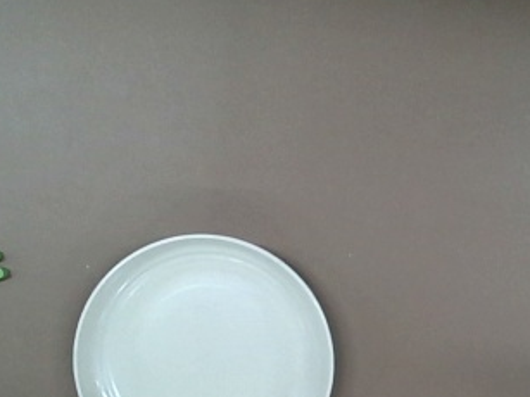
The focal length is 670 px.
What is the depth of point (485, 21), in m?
0.511
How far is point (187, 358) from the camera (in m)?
0.530
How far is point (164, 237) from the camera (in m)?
0.525
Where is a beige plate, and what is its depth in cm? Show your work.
Position in the image: (204, 361)
Endpoints: (73, 361), (334, 361)
Size in the image = 334 - 73 = 261 px
True size: about 19.9 cm
Depth = focal length * true size / size in the image = 670 * 19.9 / 261 = 51.1 cm
